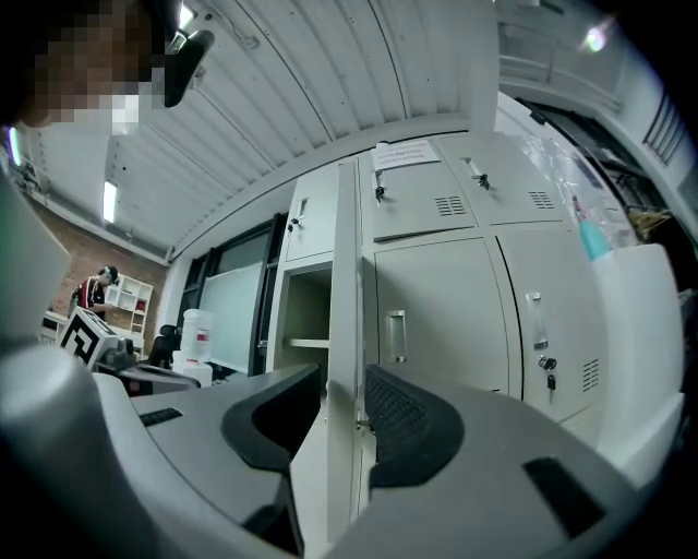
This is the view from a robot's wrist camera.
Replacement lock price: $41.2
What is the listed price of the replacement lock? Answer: The replacement lock is listed at $41.2.
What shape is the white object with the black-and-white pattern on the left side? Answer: It is shaped like a cube.
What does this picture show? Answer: A wide-angle view from a gripper shows its two jaws in front of pale metal lockers, one of them open, with a person standing in the background of the room.
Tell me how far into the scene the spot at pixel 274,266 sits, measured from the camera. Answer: 1.60 m.
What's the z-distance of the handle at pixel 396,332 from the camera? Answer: 0.33 m.
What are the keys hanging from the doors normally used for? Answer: They are used for locking and unlocking the doors.
